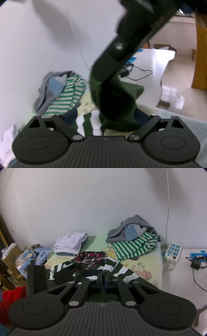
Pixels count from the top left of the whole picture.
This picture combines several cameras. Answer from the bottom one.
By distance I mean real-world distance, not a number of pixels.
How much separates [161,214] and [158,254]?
0.267 m

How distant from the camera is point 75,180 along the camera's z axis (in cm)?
49.6

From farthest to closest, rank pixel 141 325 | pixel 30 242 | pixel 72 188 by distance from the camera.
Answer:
pixel 30 242 → pixel 72 188 → pixel 141 325

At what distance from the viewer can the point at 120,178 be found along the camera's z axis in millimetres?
430

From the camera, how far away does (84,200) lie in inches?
23.11

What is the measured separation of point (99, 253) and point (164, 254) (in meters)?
0.399

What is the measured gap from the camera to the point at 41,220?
829 mm

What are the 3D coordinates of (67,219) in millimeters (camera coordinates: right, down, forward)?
(-303, -276, 735)

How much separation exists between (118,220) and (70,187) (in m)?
0.425

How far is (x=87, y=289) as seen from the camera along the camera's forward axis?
77 millimetres

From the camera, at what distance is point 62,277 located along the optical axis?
0.586 ft

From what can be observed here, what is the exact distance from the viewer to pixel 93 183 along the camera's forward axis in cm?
49.0

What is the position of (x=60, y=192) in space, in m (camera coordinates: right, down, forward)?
(-0.337, -0.464, 0.585)

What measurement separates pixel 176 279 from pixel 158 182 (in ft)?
1.801

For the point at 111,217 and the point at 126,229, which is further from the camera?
the point at 111,217

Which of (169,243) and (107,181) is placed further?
(169,243)

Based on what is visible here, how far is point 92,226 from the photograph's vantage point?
709mm

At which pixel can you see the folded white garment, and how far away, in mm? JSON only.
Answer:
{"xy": [70, 243], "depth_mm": 625}

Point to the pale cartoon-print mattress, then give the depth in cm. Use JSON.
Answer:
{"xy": [150, 258], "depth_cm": 40.8}
